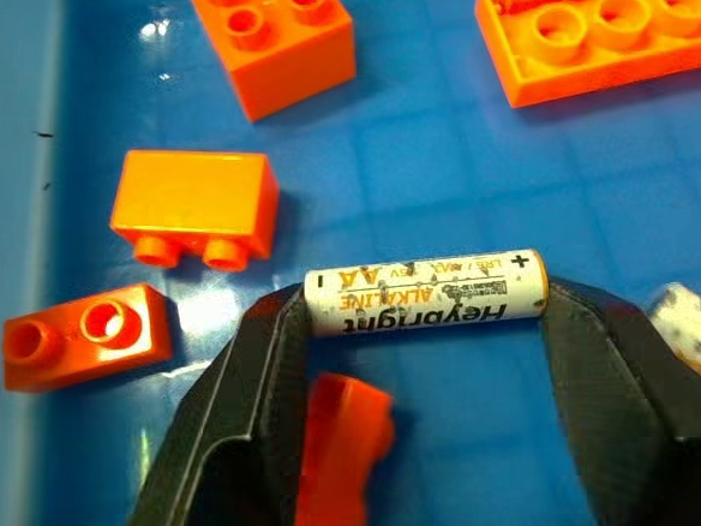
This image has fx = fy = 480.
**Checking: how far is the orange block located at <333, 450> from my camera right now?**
8.7 cm

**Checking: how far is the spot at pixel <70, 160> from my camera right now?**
12.2 cm

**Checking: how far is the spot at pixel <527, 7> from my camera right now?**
12.3 cm

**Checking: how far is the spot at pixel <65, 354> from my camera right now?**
9.6 cm

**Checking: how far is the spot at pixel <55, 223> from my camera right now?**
11.6 cm

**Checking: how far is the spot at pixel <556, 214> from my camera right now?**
11.3 cm

